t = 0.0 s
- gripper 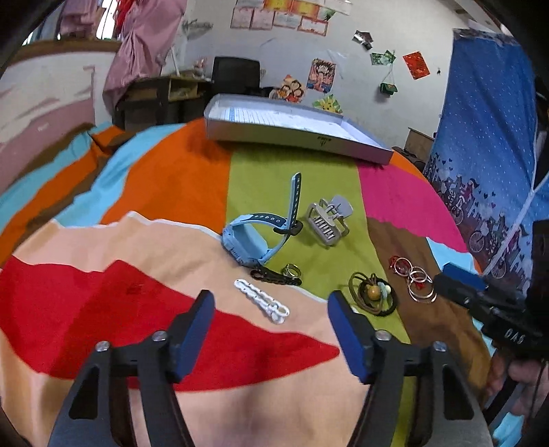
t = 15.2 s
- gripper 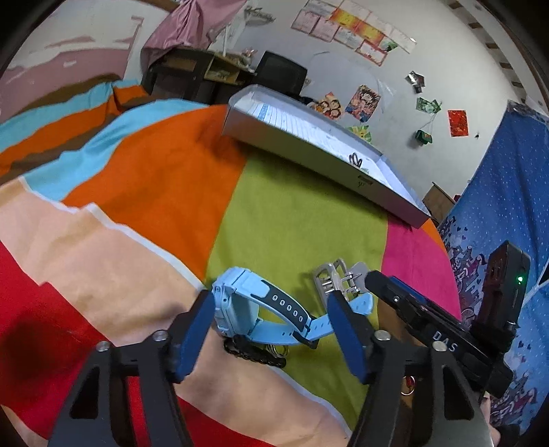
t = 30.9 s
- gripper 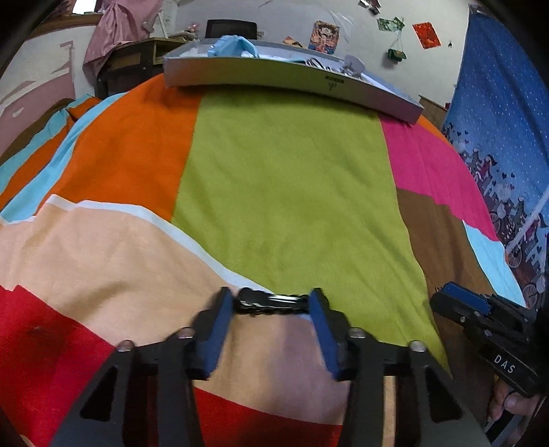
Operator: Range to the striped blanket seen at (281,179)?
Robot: 17.3 cm
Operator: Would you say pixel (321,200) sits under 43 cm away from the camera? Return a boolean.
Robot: True
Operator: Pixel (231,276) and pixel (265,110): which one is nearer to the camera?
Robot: Pixel (231,276)
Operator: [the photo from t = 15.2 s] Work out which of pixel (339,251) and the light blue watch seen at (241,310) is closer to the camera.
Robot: The light blue watch seen at (241,310)
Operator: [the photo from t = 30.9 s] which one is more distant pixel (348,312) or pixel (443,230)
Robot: Pixel (443,230)
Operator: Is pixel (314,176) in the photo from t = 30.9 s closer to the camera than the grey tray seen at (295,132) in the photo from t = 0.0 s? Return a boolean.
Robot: True
